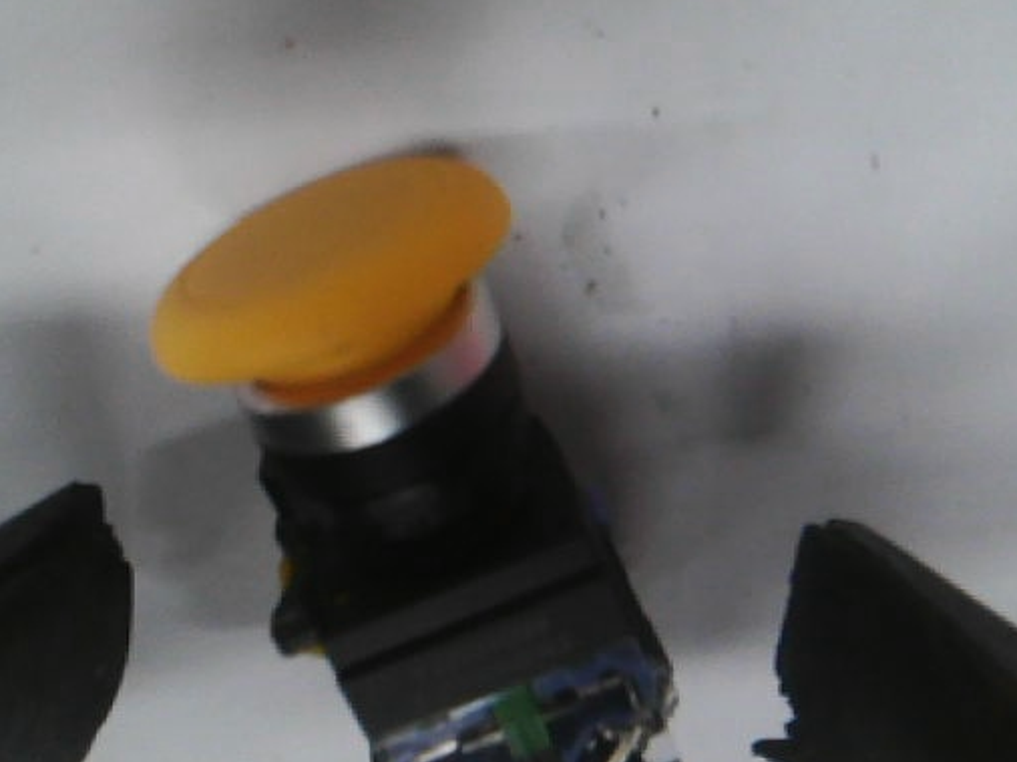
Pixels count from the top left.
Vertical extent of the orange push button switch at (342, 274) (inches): 1
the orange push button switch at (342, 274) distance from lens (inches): 4
